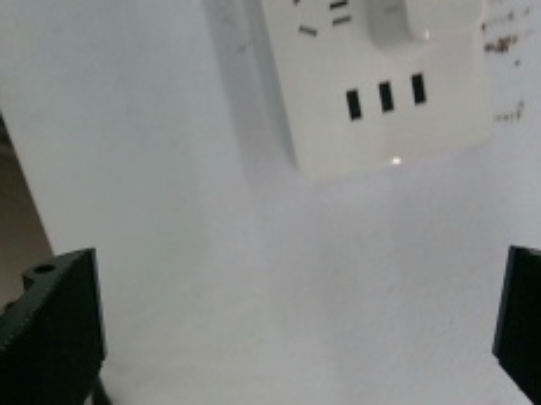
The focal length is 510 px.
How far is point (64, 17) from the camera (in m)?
0.23
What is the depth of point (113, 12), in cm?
23.3
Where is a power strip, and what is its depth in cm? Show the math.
Position in the image: (371, 24)
Edge pixels: (278, 72), (483, 61)
Apparent size = sqrt((483 - 278)^2 + (72 - 61)^2) = 205 px
Physical size ≈ 8.6 cm
Depth = focal length * physical size / apparent size = 510 * 8.6 / 205 = 21.4 cm
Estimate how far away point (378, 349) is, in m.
0.28
